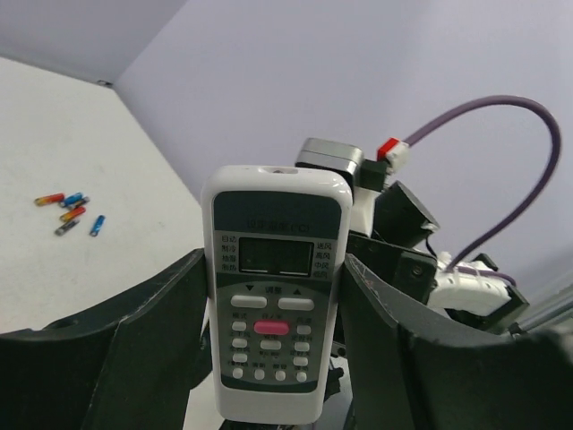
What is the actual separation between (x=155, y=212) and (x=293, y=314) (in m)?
0.598

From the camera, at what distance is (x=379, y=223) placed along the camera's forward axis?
30.3 centimetres

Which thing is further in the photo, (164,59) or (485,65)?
(164,59)

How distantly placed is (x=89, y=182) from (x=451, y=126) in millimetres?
699

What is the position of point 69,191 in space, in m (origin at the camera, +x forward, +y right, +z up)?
(0.530, -0.327, 0.042)

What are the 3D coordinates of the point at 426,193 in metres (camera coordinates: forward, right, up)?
(0.769, 0.311, 0.055)

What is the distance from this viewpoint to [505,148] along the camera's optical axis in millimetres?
715

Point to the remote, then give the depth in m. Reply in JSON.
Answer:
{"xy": [273, 296], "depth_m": 0.136}

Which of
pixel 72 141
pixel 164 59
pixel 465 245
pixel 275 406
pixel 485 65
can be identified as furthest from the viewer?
pixel 164 59

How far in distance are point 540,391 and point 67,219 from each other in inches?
22.00

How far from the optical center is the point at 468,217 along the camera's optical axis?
0.749 m

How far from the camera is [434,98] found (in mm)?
725

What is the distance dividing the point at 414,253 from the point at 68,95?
2.398 ft

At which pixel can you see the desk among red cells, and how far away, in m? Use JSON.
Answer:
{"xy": [49, 200], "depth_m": 0.481}

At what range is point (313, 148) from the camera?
238 mm

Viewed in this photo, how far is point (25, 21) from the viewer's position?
59.8 centimetres

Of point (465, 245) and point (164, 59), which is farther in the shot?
point (164, 59)

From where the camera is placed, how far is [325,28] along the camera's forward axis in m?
0.749

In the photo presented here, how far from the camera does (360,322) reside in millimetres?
100
